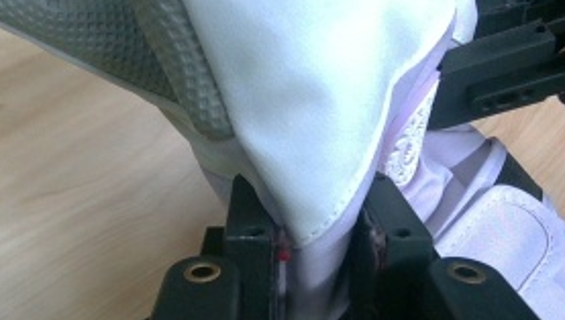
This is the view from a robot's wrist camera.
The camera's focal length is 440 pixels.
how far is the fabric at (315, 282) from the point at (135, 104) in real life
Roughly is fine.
around 22 cm

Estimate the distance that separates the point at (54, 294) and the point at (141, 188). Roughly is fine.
around 7 cm

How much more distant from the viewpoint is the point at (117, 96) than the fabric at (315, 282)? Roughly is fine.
around 19 cm

